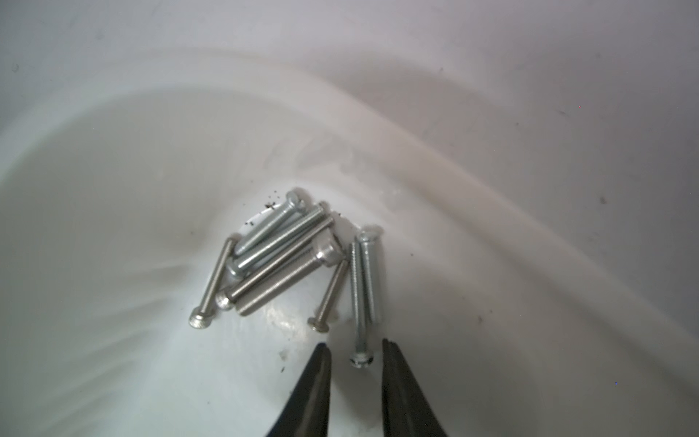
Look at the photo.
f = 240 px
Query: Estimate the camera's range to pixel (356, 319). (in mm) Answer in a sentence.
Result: That's 97 mm.
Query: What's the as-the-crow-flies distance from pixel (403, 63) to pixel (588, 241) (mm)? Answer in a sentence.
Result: They're about 95 mm apart.
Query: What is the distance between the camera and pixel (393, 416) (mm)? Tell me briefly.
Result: Looks like 80 mm.
